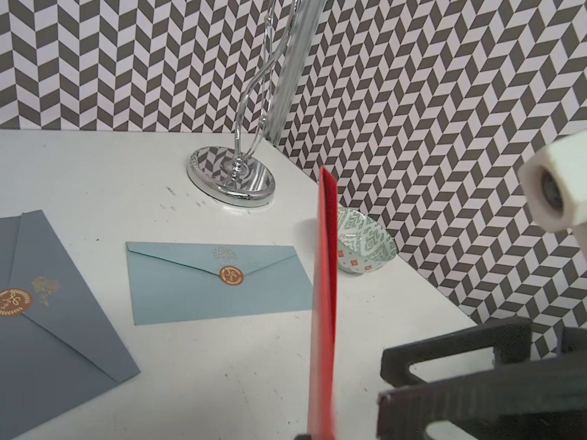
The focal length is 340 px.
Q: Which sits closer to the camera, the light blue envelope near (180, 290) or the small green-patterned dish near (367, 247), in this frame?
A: The light blue envelope
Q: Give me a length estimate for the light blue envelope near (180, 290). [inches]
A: 8.6 inches
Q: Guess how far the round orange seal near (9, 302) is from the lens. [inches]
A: 11.7 inches
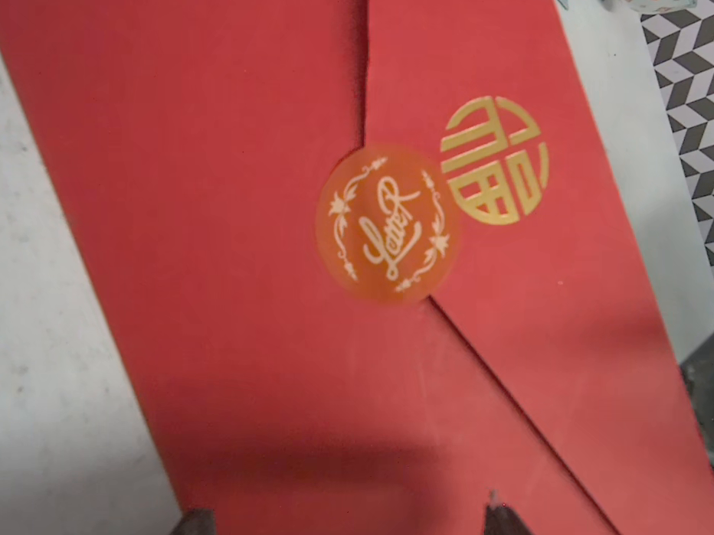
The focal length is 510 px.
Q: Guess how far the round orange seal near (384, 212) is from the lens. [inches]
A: 4.2 inches
